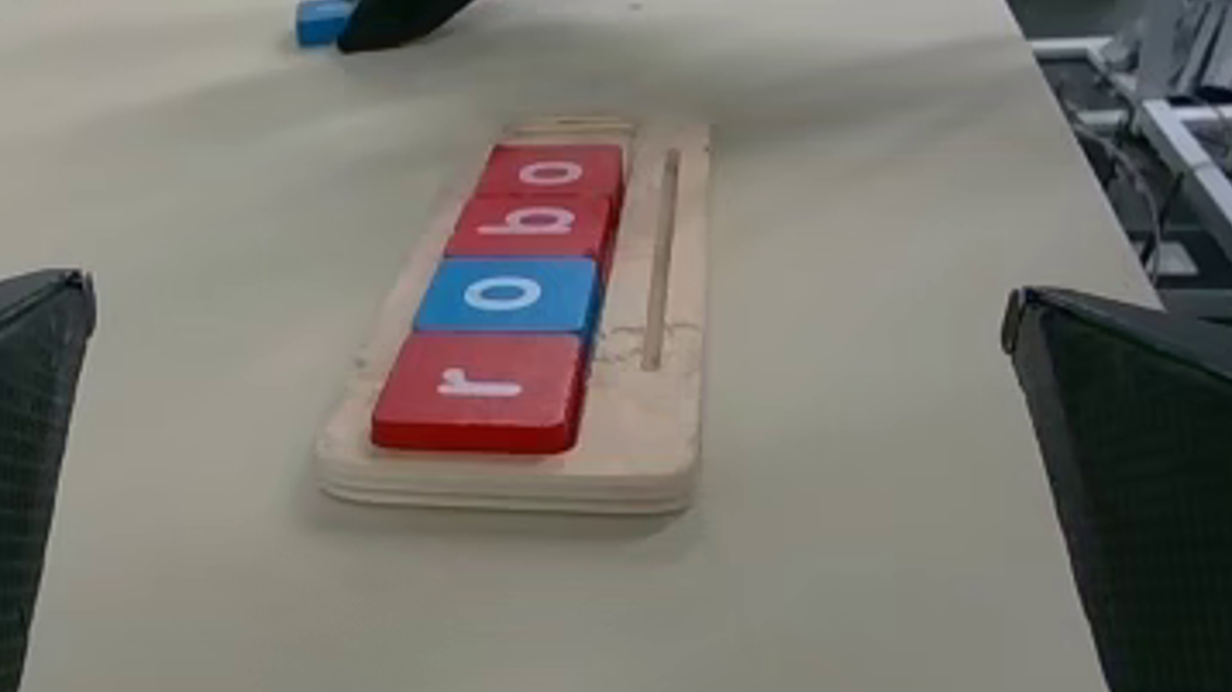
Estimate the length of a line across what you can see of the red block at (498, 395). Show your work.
True span ≈ 3.2 cm
Edge pixels: (383, 395), (579, 395)
Span in pixels = 579 - 383 = 196 px
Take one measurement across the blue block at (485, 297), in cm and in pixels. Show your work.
True span ≈ 3.2 cm
Edge pixels: (425, 297), (597, 297)
Span in pixels = 597 - 425 = 172 px
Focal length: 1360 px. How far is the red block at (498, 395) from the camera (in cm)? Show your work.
Depth = focal length * true span / span in pixels = 1360 * 3.2 / 196 = 22.2 cm
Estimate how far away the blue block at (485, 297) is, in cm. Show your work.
Depth = focal length * true span / span in pixels = 1360 * 3.2 / 172 = 25.3 cm
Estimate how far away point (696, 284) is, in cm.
25.7
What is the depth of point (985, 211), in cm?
29.5
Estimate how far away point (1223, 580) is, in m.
0.074
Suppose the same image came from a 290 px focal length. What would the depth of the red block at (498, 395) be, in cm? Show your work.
Depth = focal length * true span / span in pixels = 290 * 3.2 / 196 = 4.7 cm
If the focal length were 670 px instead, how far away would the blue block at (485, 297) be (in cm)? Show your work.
Depth = focal length * true span / span in pixels = 670 * 3.2 / 172 = 12.5 cm
